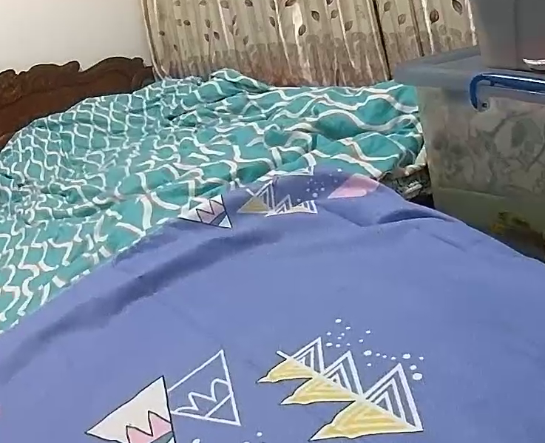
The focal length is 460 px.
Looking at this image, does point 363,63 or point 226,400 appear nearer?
point 226,400

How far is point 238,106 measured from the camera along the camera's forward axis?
4.744 feet

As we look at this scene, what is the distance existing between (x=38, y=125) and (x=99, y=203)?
1.160m

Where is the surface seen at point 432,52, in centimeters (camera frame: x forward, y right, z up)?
(127.1, 45.5, 54.3)

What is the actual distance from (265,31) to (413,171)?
1.211m

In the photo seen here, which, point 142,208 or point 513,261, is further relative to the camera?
point 142,208

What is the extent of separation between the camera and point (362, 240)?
520 millimetres

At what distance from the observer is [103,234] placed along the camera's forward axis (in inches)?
33.87

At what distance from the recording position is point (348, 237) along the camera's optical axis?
0.533m

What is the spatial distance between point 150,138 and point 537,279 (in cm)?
149.8

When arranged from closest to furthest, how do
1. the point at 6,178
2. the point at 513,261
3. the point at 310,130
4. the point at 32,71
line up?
the point at 513,261, the point at 310,130, the point at 6,178, the point at 32,71

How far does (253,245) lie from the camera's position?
58.5 cm

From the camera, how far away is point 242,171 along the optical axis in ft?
2.905

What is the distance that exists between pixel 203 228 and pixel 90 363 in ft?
0.868

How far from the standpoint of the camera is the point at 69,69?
2.109 metres

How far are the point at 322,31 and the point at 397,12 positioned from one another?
32.6 cm

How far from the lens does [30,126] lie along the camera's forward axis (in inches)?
75.82

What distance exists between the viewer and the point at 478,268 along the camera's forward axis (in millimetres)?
414

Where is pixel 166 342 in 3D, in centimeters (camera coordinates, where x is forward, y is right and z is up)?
(44.6, -11.2, -11.8)

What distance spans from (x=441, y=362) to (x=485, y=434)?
3.09 inches

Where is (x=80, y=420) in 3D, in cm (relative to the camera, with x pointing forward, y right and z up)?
(37.0, -18.8, -17.1)

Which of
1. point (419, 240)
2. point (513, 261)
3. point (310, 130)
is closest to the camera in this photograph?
point (513, 261)

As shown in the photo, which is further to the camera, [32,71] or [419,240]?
[32,71]
